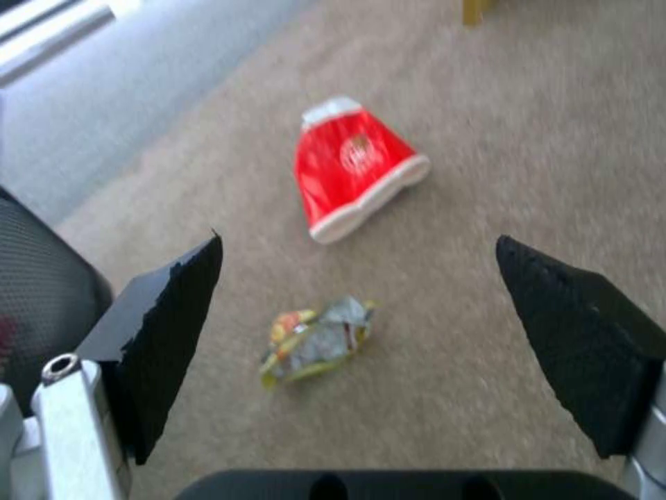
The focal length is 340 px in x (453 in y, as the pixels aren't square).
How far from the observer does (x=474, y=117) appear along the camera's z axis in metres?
0.427

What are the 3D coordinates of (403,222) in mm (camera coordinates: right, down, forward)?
(75, -23, 360)

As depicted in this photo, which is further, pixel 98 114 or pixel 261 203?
pixel 98 114

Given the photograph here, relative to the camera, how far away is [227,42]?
1040mm

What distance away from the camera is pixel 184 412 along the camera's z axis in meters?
0.309

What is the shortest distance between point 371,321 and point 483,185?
16.8 cm

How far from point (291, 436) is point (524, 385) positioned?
17.5 centimetres

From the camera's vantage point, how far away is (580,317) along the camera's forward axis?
83 millimetres

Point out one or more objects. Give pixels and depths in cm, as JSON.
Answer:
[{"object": "red-and-white snack packet", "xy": [354, 167], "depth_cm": 37.1}]

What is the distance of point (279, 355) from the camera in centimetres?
25.5

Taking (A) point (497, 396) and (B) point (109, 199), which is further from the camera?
(B) point (109, 199)

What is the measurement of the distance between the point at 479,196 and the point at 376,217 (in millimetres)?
108

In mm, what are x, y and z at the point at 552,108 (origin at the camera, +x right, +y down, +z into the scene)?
(258, -125, 390)

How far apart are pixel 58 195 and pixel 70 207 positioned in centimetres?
9.3

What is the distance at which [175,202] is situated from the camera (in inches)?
21.40

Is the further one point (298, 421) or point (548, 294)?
point (298, 421)

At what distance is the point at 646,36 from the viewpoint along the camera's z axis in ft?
1.358

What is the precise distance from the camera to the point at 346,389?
0.901 ft
